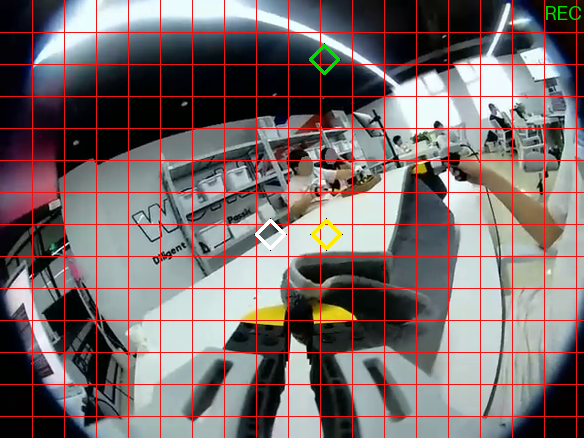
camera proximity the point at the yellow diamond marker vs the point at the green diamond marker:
the point at the yellow diamond marker
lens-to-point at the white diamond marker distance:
3.2 metres
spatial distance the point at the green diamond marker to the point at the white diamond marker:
3.3 metres
